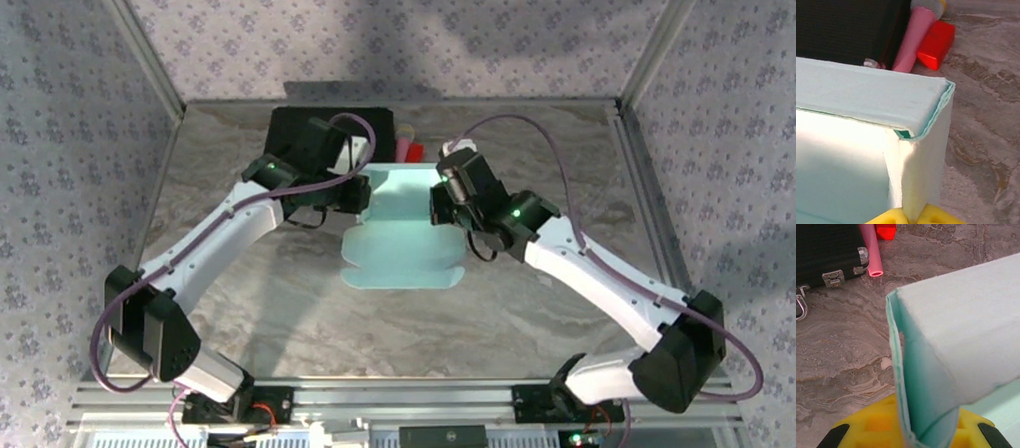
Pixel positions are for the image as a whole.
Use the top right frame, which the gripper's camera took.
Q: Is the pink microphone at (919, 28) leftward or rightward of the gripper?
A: Easy: right.
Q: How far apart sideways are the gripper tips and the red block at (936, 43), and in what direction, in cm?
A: From here, 3.8 cm to the right.
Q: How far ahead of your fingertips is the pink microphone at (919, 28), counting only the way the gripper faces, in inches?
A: Approximately 12.6 in.
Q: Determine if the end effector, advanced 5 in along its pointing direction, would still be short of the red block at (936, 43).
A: Yep.
